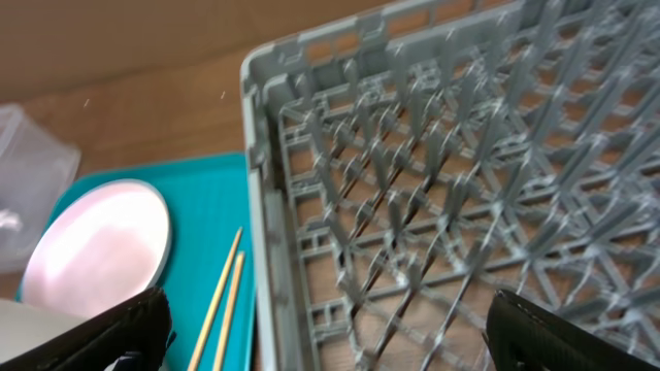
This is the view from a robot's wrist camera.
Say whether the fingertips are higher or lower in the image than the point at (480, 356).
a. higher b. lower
a. higher
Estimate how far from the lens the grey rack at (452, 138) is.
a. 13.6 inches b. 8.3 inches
a. 13.6 inches
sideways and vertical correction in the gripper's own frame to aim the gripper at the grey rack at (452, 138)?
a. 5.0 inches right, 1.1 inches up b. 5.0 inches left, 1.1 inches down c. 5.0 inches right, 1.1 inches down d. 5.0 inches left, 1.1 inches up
c. 5.0 inches right, 1.1 inches down
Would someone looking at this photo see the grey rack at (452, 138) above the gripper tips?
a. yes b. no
a. yes
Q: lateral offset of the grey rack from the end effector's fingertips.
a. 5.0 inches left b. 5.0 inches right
b. 5.0 inches right
